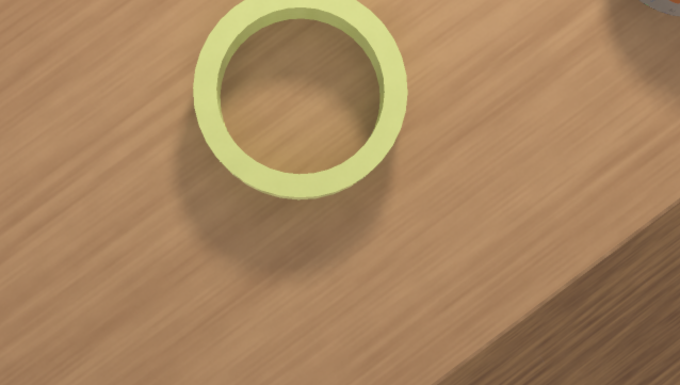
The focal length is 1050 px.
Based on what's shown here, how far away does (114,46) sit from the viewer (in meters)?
0.495

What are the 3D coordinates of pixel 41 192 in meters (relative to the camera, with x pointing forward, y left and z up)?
(0.490, 0.140, 0.000)

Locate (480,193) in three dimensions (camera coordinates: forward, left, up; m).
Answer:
(0.499, -0.066, 0.000)

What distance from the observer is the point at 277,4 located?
475 mm

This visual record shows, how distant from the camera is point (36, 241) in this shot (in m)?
0.489

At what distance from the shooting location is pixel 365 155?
47.3 centimetres

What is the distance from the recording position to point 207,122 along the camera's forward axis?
471mm

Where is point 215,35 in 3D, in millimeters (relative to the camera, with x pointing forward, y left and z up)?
(473, 56, 71)

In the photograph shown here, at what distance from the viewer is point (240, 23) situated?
0.474 meters

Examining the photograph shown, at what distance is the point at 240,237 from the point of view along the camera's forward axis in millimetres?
493

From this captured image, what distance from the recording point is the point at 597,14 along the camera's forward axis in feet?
1.659

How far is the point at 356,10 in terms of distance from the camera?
0.476m
